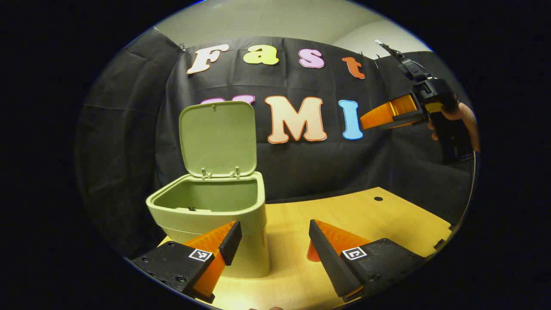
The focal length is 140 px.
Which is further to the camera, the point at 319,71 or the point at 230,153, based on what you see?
the point at 319,71

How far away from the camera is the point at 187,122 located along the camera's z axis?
0.834 ft

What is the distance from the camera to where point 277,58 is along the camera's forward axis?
622mm

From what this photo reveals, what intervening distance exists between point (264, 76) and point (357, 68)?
2.247 feet

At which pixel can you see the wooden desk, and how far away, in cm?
(366, 215), 43.0 cm

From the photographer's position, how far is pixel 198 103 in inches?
23.65

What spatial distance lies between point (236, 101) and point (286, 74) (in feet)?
1.864

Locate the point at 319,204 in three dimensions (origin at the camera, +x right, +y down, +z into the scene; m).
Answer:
(0.211, 0.261, 0.596)

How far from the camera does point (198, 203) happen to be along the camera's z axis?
0.989 feet

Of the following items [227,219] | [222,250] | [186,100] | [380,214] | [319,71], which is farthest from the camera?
[319,71]

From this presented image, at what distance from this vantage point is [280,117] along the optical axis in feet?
2.170

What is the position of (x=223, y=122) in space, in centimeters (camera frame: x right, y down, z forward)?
(-11.4, -8.3, 27.1)

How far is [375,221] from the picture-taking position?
0.371 meters

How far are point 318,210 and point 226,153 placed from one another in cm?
48.5

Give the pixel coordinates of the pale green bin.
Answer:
(215, 210)

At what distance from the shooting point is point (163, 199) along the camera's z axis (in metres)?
0.172

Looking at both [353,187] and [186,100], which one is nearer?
[186,100]

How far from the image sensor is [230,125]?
0.276m

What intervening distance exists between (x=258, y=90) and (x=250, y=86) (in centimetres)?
5.3
